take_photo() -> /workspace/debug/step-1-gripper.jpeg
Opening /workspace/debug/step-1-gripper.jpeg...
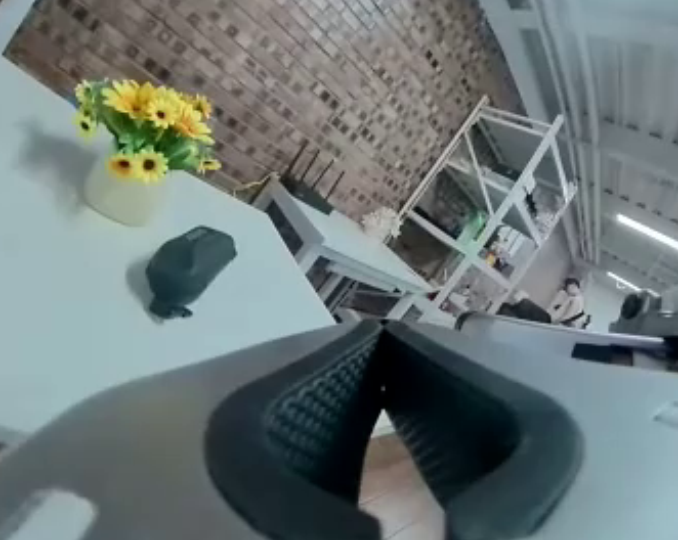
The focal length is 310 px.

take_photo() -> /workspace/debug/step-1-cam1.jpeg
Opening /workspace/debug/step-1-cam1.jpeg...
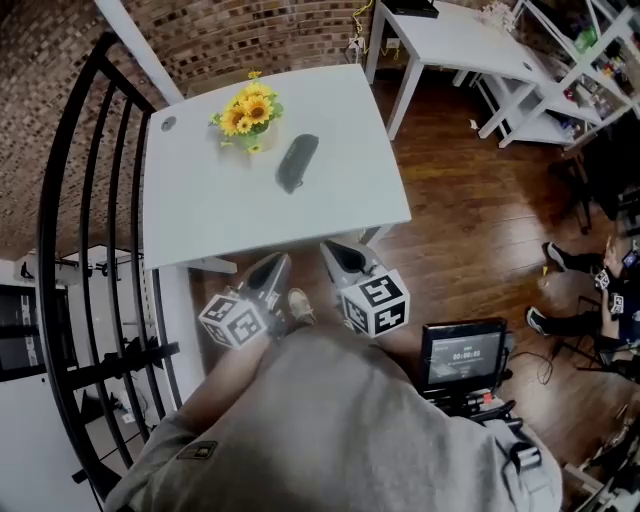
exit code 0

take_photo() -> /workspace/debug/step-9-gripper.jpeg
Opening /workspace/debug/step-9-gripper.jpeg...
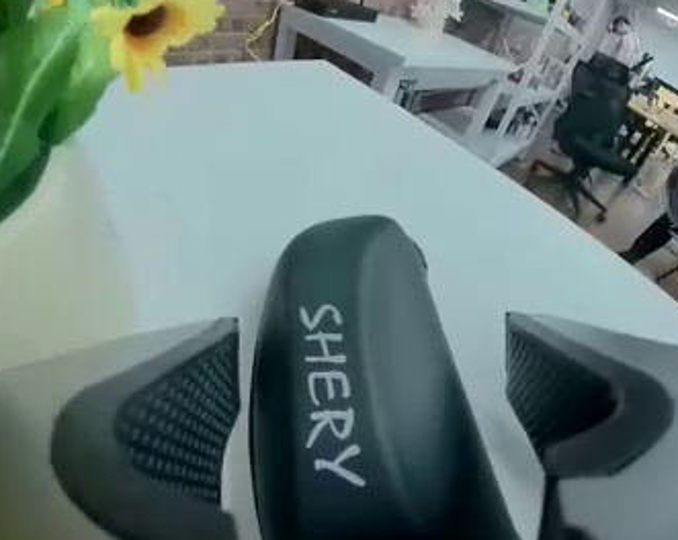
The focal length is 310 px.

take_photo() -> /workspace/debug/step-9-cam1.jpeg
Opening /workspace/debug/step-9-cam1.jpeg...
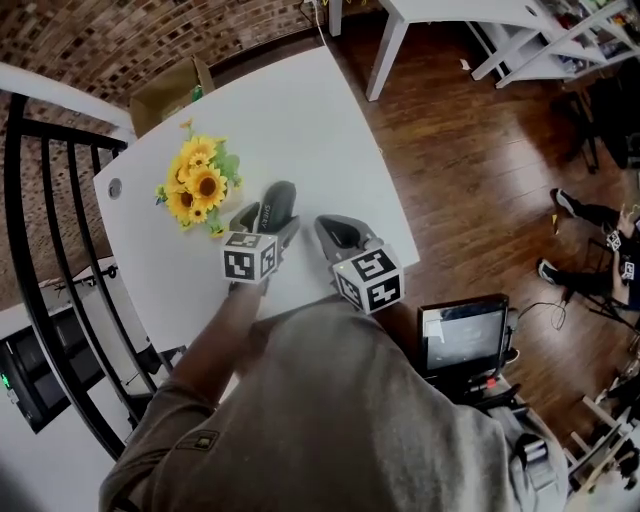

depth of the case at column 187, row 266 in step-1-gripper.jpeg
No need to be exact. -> 12 in
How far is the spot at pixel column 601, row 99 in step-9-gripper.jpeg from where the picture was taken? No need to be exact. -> 53 in
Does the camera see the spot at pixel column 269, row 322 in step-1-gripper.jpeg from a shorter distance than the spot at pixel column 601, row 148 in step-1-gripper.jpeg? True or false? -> true
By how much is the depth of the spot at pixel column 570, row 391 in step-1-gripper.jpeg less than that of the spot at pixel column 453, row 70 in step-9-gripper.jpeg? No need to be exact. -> 25 in
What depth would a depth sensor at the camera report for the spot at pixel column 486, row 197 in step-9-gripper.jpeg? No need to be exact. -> 10 in
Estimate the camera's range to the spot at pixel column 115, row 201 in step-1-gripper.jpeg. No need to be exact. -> 13 in
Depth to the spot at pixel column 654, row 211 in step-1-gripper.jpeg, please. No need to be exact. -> 116 in
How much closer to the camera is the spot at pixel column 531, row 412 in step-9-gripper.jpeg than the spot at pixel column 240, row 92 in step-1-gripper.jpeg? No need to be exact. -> 42 in
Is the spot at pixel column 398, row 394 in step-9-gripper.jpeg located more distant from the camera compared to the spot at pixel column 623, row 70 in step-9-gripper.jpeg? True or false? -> false
